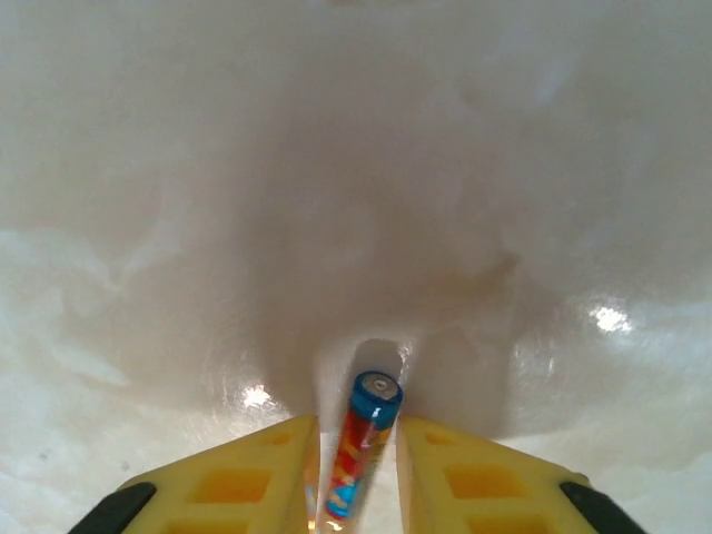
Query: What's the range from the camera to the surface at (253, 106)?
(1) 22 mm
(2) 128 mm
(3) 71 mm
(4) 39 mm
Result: (3) 71 mm
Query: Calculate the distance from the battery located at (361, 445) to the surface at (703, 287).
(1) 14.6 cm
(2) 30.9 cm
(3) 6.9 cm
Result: (3) 6.9 cm
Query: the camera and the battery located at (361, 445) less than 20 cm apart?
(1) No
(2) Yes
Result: (2) Yes
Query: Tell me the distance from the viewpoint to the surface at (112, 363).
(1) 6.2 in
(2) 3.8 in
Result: (2) 3.8 in
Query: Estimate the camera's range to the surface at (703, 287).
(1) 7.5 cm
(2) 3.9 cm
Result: (1) 7.5 cm
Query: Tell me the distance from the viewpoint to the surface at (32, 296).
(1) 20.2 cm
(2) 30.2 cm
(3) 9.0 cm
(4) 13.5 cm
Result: (3) 9.0 cm
